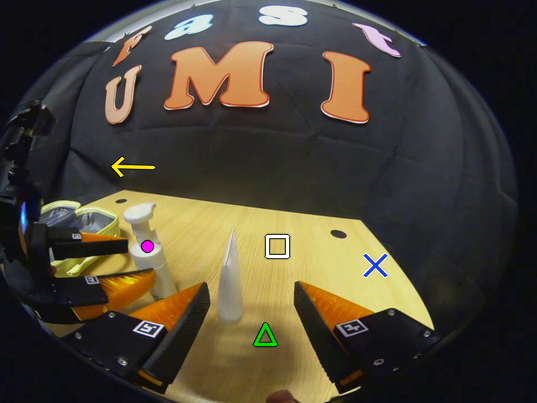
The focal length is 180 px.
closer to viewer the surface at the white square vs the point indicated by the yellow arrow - the surface at the white square
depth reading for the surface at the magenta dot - 17.3 cm
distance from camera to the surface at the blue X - 37.6 cm
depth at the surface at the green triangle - 19.6 cm
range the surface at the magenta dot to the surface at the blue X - 48.4 cm
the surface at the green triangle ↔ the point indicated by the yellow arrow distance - 90.1 cm
